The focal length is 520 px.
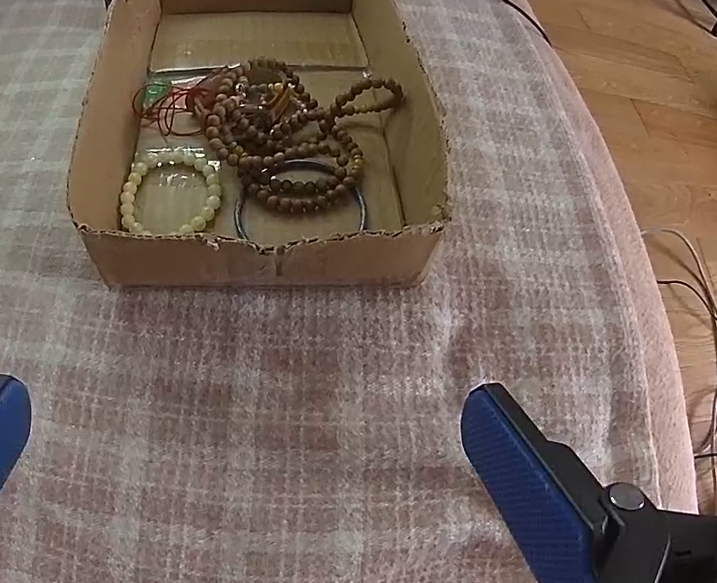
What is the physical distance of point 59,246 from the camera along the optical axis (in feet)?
0.83

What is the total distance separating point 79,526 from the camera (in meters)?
0.19

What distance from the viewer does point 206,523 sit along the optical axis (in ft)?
0.68

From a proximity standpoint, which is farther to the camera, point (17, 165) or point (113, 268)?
point (17, 165)

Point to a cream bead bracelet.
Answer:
[170,195]

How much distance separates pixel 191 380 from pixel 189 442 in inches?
1.18

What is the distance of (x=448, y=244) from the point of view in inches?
11.54

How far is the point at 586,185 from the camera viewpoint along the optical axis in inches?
12.84

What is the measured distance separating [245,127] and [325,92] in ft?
0.26

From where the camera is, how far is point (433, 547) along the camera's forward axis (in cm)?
21.6

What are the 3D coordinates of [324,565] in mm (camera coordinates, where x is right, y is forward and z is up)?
(-9, 205, -119)

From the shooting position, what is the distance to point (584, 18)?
108.6 centimetres

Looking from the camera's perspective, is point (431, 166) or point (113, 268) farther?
point (431, 166)

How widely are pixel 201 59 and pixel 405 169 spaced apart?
0.541 feet

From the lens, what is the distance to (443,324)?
27.2cm

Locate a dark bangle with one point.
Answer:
[301, 197]

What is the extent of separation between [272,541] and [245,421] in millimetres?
57

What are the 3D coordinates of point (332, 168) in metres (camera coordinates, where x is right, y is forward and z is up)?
(-0.014, 0.288, 0.069)

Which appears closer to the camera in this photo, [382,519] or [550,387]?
[382,519]
